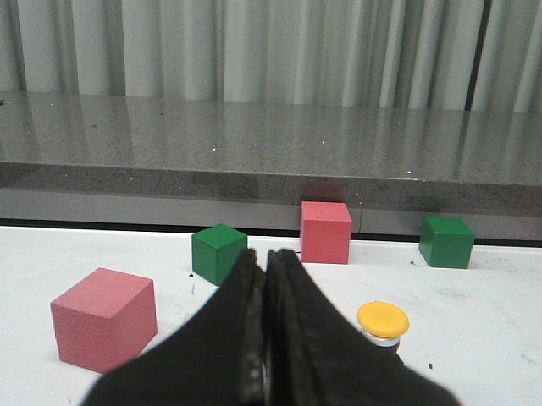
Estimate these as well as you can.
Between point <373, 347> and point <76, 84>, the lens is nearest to point <373, 347>.
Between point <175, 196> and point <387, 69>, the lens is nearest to point <175, 196>.
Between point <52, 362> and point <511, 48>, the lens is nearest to point <52, 362>.
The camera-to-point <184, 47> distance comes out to 1119 millimeters.
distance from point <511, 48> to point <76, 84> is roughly 1191 millimeters
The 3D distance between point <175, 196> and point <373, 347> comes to 536 millimeters.
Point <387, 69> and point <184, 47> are 549 millimeters apart.
